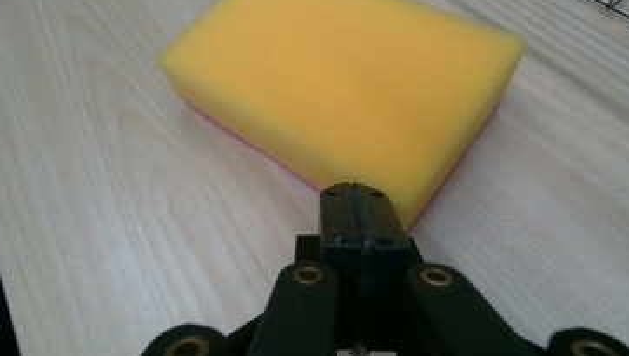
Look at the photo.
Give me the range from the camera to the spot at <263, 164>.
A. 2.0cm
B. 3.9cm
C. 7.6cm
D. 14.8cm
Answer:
D
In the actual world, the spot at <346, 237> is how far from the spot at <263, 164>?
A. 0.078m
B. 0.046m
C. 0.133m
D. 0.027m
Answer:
A
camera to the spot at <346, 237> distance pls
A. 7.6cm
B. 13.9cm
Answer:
A
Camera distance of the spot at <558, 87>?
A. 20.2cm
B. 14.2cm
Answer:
B
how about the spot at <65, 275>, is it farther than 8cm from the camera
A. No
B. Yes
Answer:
B
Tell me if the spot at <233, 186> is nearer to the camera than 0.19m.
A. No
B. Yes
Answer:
B
